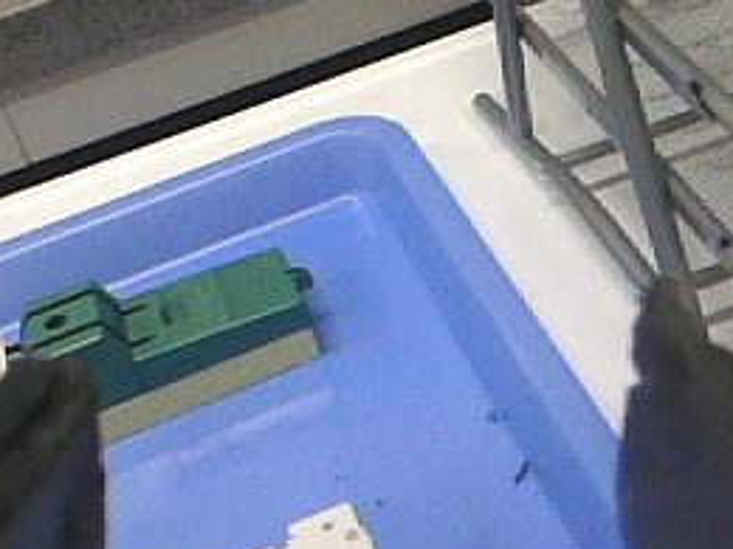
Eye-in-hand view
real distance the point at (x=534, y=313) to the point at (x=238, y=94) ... 29.2 centimetres
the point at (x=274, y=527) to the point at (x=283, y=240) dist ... 16.5 centimetres
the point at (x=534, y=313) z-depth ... 48.7 centimetres
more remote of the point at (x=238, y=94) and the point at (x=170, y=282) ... The point at (x=238, y=94)
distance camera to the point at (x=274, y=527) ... 48.0 centimetres
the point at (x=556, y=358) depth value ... 46.6 centimetres
